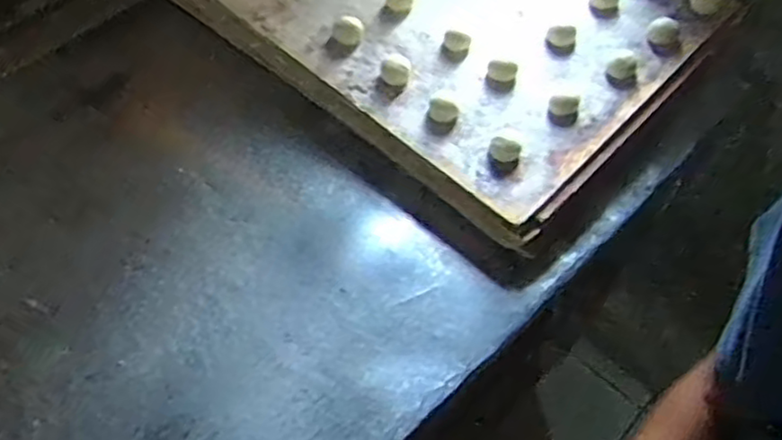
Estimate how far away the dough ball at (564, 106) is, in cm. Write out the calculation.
Endpoints: (548, 106), (579, 106)
Real span ≈ 3.2 cm
Span in pixels = 579 − 548 = 31 px
Focal length ≈ 710 px
Depth = focal length × real span ÷ span in pixels = 710 × 3.2 ÷ 31 = 73.3 cm
